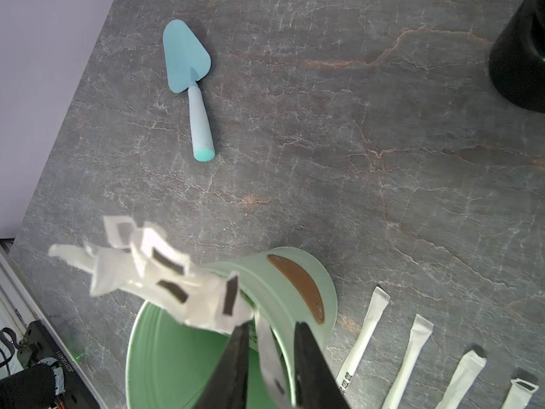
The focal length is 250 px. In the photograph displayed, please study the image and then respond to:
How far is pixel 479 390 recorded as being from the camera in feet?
0.682

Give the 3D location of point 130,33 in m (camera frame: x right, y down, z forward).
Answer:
(-0.239, -0.268, 0.402)

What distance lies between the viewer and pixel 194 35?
33.0 centimetres

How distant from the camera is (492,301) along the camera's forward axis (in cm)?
21.0

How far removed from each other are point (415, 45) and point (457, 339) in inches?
10.24

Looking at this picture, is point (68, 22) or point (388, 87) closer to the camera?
point (388, 87)

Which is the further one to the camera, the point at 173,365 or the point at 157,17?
the point at 157,17

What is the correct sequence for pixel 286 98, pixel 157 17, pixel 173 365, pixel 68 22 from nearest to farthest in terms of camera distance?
pixel 173 365 → pixel 286 98 → pixel 157 17 → pixel 68 22

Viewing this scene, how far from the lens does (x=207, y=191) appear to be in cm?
31.9

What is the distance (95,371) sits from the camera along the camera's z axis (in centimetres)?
36.4

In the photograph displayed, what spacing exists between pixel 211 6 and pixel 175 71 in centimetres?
10.2

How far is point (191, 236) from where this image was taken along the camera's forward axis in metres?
0.322

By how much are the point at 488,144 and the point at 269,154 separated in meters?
0.209

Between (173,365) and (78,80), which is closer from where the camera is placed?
(173,365)

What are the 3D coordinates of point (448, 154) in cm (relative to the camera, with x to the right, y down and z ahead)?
(16.3, -4.3, 22.9)

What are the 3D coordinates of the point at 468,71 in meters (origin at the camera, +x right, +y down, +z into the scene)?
(0.183, -0.116, 0.229)

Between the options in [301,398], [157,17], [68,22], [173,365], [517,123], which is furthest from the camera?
[68,22]

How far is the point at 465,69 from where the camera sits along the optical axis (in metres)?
0.230

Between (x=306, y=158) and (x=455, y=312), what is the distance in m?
0.191

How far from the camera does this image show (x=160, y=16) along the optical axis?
1.246 feet

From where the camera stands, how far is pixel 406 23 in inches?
9.88

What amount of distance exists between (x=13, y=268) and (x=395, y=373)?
654 mm

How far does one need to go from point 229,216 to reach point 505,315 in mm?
273
